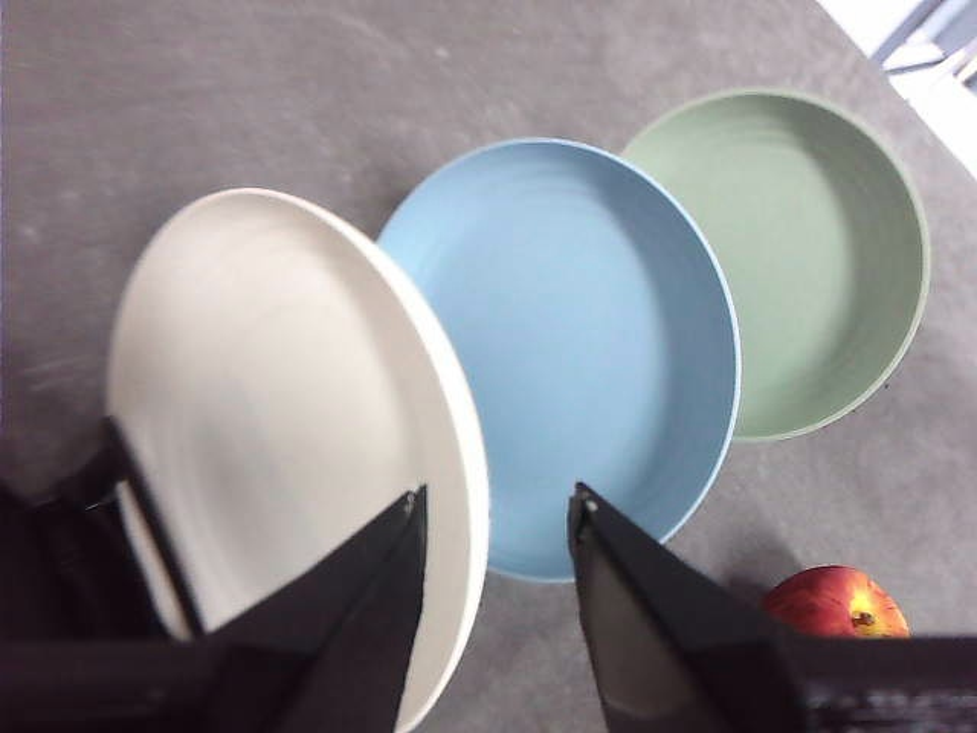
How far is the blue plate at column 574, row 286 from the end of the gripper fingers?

203 mm

